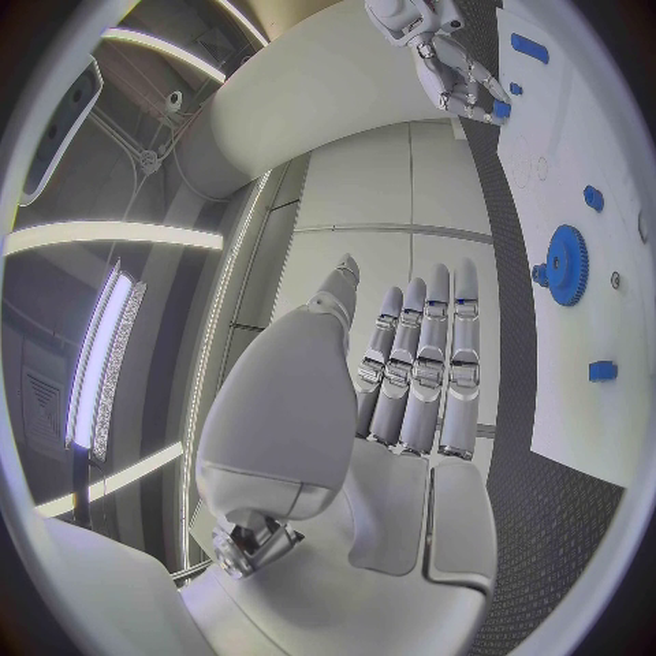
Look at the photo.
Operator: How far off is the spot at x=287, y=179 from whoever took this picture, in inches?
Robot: Approximately 72.6 in
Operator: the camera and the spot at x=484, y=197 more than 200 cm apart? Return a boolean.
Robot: False
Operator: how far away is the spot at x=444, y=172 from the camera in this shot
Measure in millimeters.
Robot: Approximately 869 mm
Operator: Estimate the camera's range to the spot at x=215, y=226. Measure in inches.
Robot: Approximately 66.0 in
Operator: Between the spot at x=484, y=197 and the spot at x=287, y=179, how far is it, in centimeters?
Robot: Approximately 194.2 cm
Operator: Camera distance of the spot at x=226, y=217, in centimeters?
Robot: Approximately 161.5 cm
